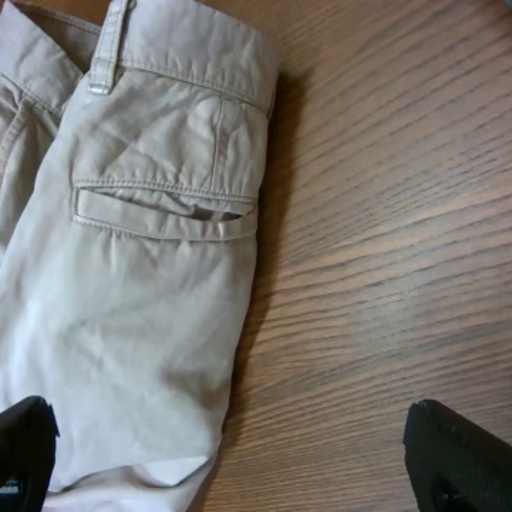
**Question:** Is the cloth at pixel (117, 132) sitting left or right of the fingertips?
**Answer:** Left.

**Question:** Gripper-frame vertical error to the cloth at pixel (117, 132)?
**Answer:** Up by 31 millimeters.

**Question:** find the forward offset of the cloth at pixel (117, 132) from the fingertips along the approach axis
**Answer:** Approximately 160 millimeters.

